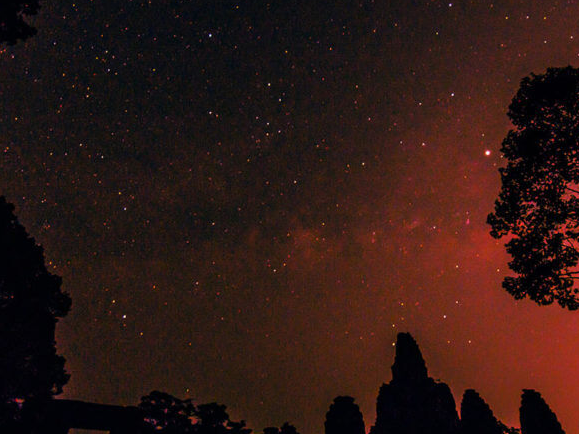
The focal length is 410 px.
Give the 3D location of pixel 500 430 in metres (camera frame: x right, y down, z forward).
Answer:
(16.77, 16.85, 29.69)

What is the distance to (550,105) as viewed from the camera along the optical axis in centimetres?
1208

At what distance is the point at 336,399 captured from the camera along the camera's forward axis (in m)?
29.0

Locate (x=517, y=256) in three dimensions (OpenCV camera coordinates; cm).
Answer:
(744, 128, 1233)

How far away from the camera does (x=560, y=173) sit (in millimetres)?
11863

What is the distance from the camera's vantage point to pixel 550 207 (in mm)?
11948

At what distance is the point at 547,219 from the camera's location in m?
11.9

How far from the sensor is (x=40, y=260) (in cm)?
1994

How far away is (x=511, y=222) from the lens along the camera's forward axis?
41.4ft

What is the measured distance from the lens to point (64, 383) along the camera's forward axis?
69.1 feet

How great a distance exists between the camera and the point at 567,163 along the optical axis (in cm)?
1173
